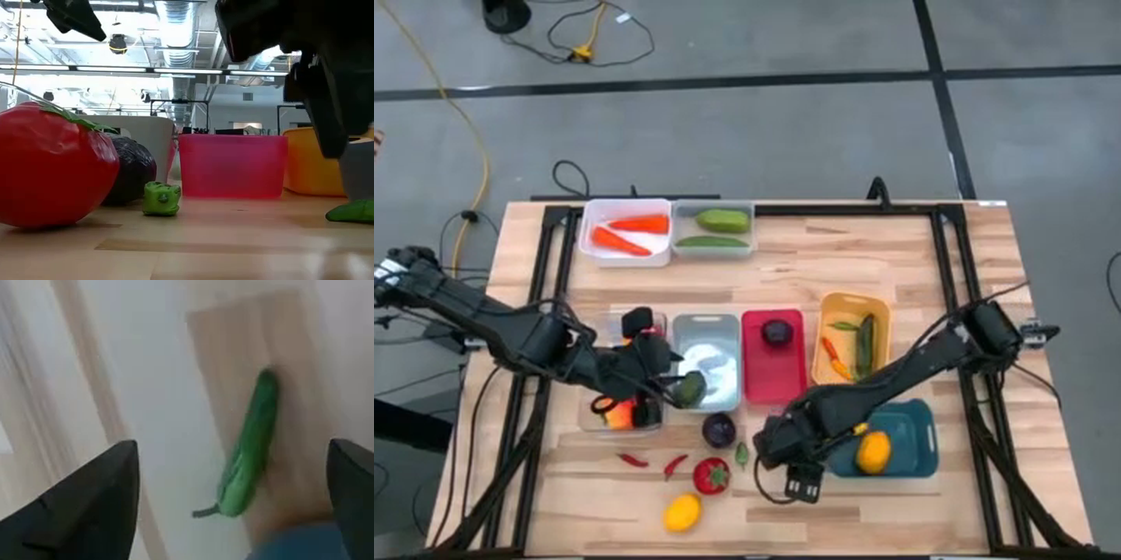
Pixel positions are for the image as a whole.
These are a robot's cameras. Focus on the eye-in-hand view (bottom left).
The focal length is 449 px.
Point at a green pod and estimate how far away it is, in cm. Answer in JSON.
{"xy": [248, 446], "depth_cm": 15.1}
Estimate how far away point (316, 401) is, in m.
0.15
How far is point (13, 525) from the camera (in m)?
0.07
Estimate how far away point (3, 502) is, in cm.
19.4
